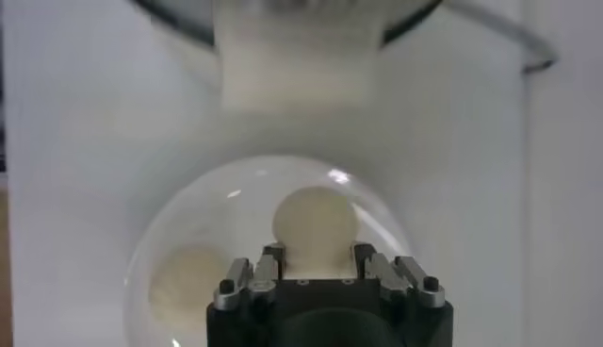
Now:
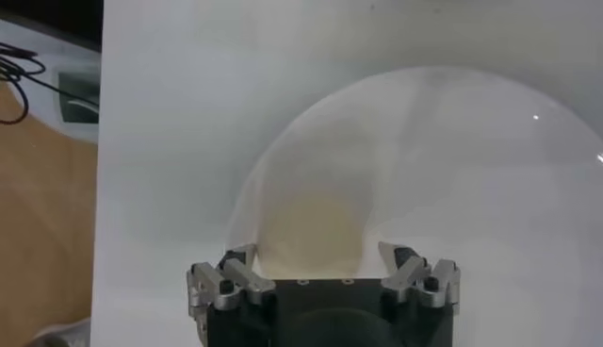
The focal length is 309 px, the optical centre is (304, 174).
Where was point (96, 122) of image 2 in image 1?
[7, 167]
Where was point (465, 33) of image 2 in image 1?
[285, 127]
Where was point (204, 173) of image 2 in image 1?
[104, 240]
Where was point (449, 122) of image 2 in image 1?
[279, 189]
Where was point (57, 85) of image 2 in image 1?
out of view
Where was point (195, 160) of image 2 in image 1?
[95, 231]
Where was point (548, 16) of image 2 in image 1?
[337, 114]
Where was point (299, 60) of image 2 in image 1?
[170, 152]
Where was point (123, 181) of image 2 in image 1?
[35, 252]
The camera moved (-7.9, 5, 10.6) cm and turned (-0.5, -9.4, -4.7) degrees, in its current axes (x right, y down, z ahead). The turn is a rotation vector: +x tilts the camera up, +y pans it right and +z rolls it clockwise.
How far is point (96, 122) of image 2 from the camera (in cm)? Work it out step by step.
In image 1: (7, 167)
Lens distortion: small
With the camera's turn undone = (7, 167) rotated by (0.5, 9.4, 4.7) degrees = (93, 146)
Disparity in y = 146 - 122 = 24 px
Pixels from centre = 146 - 174 = -28 px
Depth = (focal length · move down - pixels from centre · move ahead) / disparity = (309 · 5 - (-28) · 10.6) / 24 = (1545 - (-296.8)) / 24 = 1841.8 / 24 = 76.7 cm
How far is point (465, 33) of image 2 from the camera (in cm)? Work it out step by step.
In image 1: (285, 127)
Lens distortion: small
With the camera's turn undone = (285, 127) rotated by (0.5, 9.4, 4.7) degrees = (340, 125)
Disparity in x = 340 - 465 = -125 px
Pixels from centre = 340 - 304 = 36 px
Depth = (focal length · move right - pixels from centre · move ahead) / disparity = (309 · (-7.9) - 36 · 10.6) / (-125) = (-2441.1 - 381.6) / (-125) = -2822.7 / (-125) = 22.6 cm
